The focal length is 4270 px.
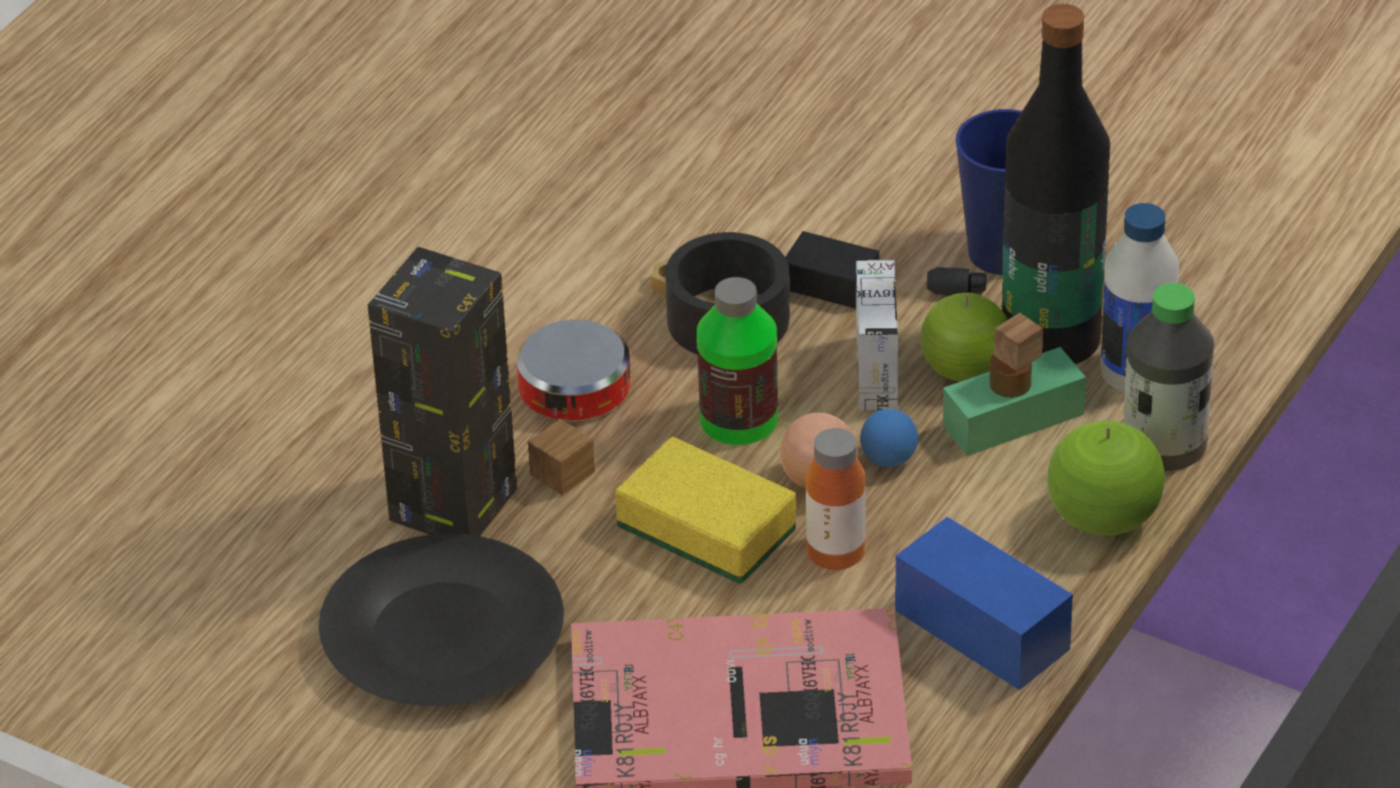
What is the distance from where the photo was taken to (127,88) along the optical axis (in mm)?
3506

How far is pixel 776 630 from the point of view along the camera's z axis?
9.822ft

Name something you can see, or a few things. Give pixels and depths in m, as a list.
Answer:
- block (1018, 342): 3.107 m

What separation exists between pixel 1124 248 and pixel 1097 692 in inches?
45.41

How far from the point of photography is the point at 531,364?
10.438ft

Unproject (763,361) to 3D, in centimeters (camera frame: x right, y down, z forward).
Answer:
(4.6, -2.4, 311.6)

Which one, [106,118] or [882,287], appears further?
[106,118]

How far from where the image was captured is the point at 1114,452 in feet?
9.948

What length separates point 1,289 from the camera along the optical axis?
331.7 centimetres

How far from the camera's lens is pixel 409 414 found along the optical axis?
9.918 feet

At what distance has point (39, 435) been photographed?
318.9cm

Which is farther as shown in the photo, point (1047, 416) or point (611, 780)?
point (1047, 416)

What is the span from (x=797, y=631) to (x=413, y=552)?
288 millimetres

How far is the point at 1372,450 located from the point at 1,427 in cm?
137.2

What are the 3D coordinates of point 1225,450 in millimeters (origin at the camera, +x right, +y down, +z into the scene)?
(387, 42, 3143)

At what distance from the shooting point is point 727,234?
3.269m

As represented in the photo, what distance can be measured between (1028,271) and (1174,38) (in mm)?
438

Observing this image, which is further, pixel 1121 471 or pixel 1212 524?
pixel 1212 524
